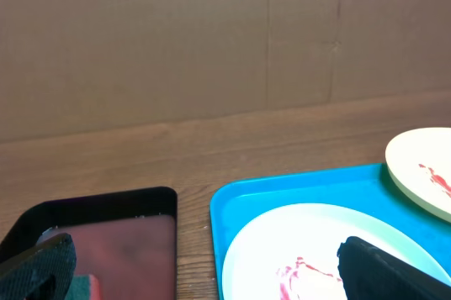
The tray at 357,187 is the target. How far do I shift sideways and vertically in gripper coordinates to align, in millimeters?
Move the gripper 197 millimeters to the right and 128 millimeters down.
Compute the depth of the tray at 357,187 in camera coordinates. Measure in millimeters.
359 millimeters from the camera.
